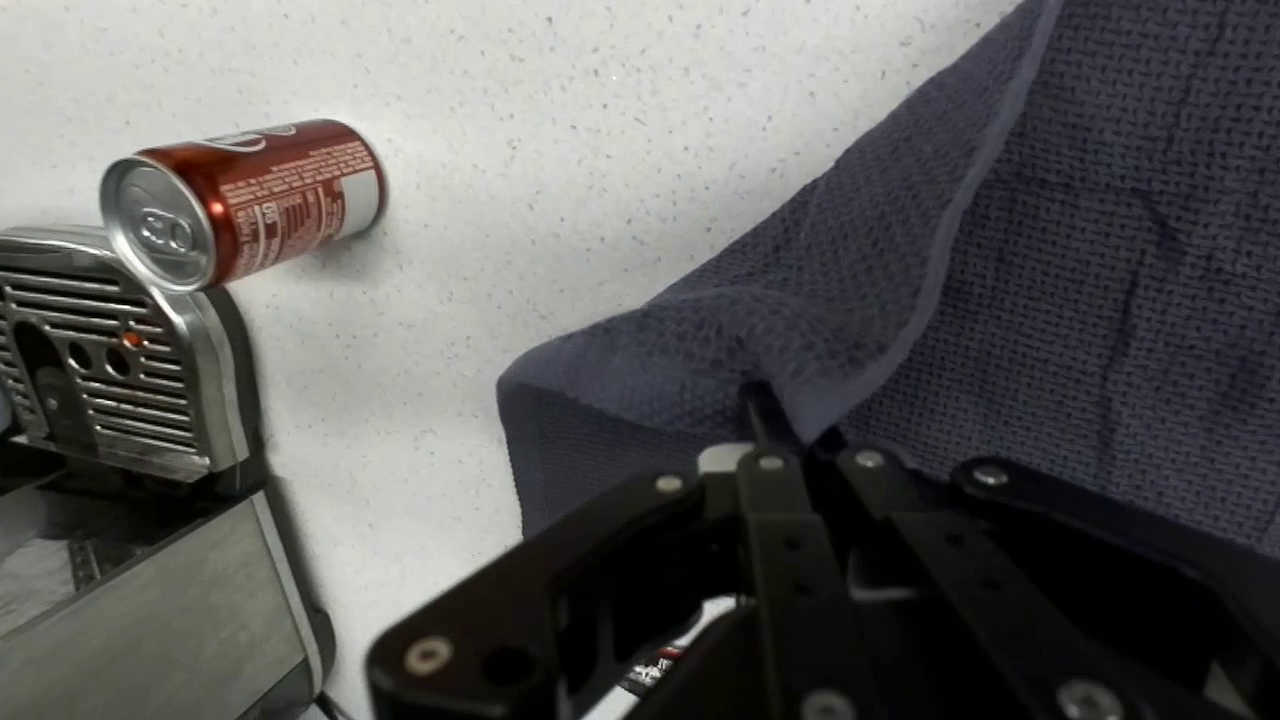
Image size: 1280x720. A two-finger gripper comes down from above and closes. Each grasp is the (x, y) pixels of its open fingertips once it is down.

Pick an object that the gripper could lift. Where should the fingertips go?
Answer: [[183, 114], [261, 297]]

